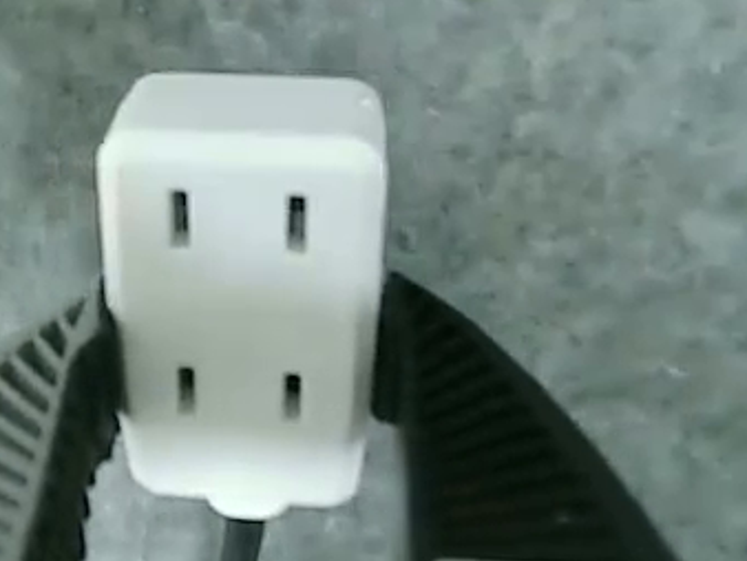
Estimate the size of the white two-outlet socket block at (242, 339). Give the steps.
Real span ≈ 5.5 cm
Endpoints: (242, 76), (242, 517)
Span in pixels = 517 − 76 = 441 px
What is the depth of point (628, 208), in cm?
13.3
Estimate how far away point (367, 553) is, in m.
0.153
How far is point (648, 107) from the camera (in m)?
0.130
